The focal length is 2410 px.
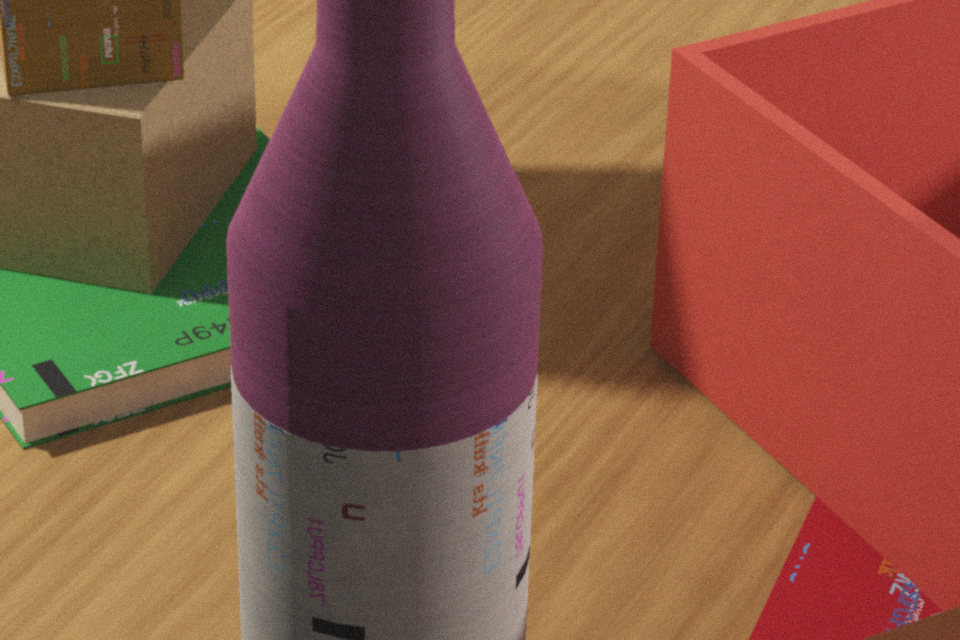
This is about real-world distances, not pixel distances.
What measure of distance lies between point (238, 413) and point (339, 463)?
35mm

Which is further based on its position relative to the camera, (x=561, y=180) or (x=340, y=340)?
(x=561, y=180)

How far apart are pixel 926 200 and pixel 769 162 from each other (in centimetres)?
14.6

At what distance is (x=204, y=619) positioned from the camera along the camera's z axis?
0.744m

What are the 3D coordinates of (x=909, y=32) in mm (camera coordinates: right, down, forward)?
(152, -102, 852)

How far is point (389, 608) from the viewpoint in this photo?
1.942 ft

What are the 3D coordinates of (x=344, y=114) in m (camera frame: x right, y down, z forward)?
(-0.030, -0.046, 0.540)

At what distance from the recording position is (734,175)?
795mm

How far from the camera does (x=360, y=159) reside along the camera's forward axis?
1.773 feet

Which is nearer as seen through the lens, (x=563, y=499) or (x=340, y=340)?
(x=340, y=340)

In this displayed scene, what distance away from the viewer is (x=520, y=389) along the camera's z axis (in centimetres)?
58.0

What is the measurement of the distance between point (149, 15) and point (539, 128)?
23.1 centimetres

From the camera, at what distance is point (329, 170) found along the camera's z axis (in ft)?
1.782

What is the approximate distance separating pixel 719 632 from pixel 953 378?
10.7cm

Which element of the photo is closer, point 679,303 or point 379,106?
point 379,106

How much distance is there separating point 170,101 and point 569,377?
173 millimetres

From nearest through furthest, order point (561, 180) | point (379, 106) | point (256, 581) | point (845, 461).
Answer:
point (379, 106), point (256, 581), point (845, 461), point (561, 180)

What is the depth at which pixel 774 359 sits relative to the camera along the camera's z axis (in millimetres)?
802

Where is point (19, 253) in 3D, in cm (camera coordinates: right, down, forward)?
(-16.7, -2.4, 87.3)

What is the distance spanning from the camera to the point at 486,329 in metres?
0.558

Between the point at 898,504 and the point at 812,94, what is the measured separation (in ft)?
0.530

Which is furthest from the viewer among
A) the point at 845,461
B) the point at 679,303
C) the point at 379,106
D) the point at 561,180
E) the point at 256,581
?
the point at 561,180

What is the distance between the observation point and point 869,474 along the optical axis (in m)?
0.770
